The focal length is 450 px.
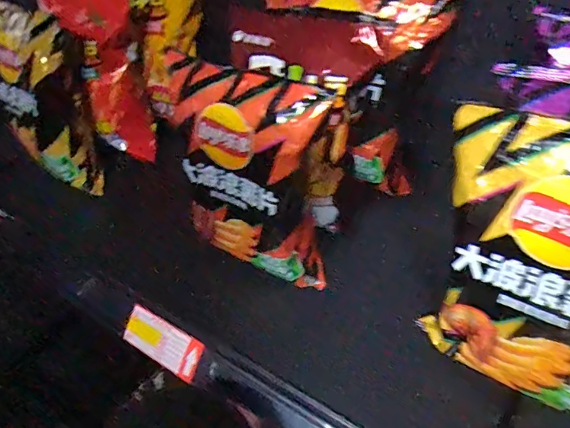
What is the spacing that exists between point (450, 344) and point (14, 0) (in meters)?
0.558

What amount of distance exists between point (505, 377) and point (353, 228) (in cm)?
23.5

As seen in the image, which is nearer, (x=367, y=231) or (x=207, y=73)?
(x=207, y=73)

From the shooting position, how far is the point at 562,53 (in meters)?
0.368

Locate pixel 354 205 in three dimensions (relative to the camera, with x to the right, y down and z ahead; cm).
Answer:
(7.9, -1.0, 51.5)

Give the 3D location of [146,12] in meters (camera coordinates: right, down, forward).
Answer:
(-0.181, -0.262, 0.589)

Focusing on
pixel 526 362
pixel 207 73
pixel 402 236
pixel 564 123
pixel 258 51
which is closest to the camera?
pixel 564 123

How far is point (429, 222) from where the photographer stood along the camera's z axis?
539 millimetres

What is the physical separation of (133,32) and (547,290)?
0.543 m

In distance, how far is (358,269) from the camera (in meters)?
0.545

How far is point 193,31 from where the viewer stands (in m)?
0.605

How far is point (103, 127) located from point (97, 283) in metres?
0.221

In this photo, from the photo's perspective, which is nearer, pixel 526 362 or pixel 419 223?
pixel 526 362

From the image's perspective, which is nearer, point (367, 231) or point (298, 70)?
point (298, 70)

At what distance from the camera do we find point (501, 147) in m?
0.290

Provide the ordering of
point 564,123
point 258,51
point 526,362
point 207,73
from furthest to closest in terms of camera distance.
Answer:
point 258,51
point 207,73
point 526,362
point 564,123

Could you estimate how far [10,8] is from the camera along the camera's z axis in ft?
1.603

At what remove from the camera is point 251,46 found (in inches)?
17.00

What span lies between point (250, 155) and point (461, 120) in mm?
160

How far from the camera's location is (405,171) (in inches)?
20.26

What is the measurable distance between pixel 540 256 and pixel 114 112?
50.7cm

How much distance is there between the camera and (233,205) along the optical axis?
1.350 ft

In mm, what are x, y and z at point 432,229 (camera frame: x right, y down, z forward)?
(176, 19, 541)
